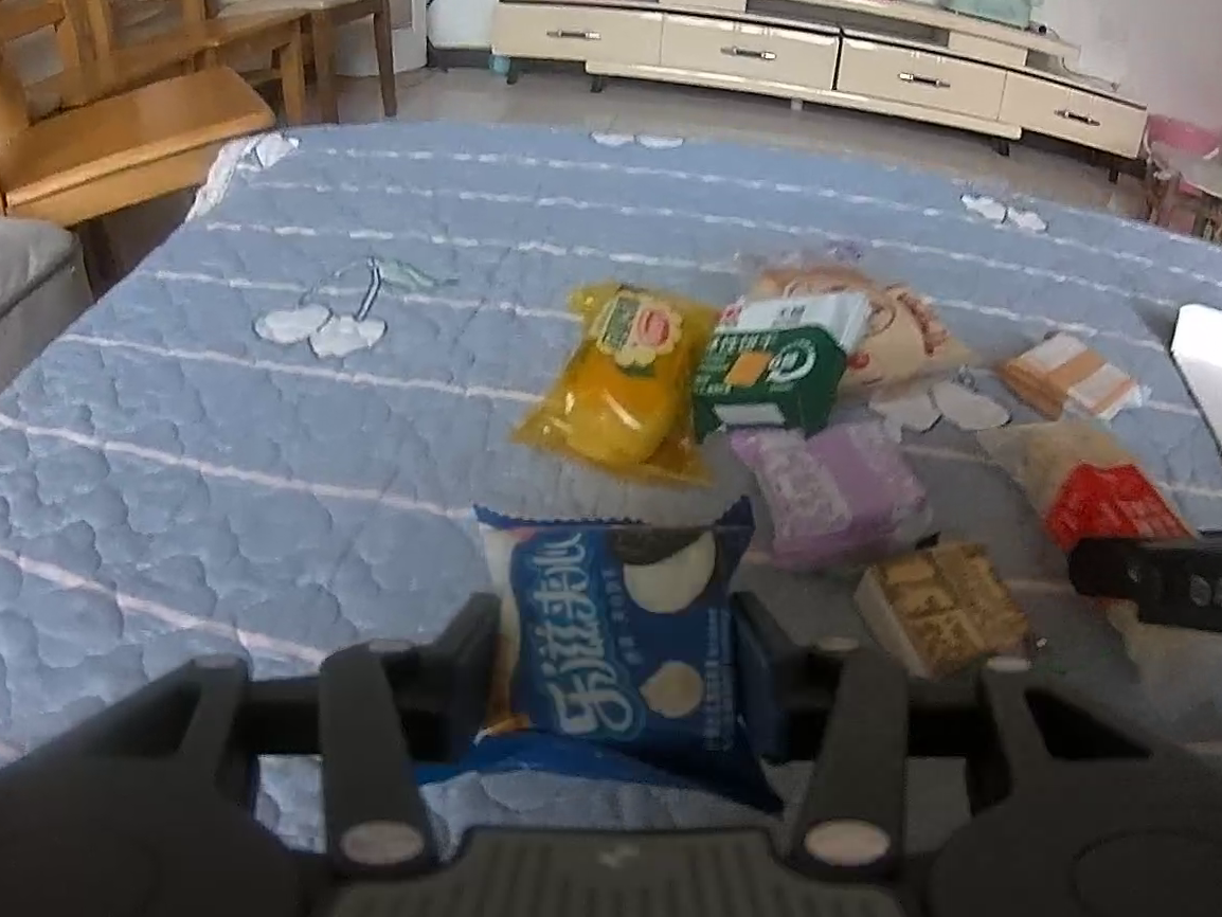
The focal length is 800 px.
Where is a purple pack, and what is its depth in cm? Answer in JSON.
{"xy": [842, 495], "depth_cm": 25.3}
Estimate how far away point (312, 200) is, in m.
0.488
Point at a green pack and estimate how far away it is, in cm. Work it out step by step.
Position in the image: (771, 365)
Opposite edges: (697, 370), (846, 362)
Apparent size = √((846 - 697)² + (370 - 362)²) = 149 px
Physical size ≈ 5.8 cm
Distance = focal length · physical size / apparent size = 800 · 5.8 / 149 = 31.1 cm
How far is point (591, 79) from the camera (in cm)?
269.1
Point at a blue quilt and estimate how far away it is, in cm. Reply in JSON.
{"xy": [259, 446], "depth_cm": 29.4}
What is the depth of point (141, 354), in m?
0.341
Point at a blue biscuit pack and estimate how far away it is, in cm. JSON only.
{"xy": [618, 618], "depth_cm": 13.0}
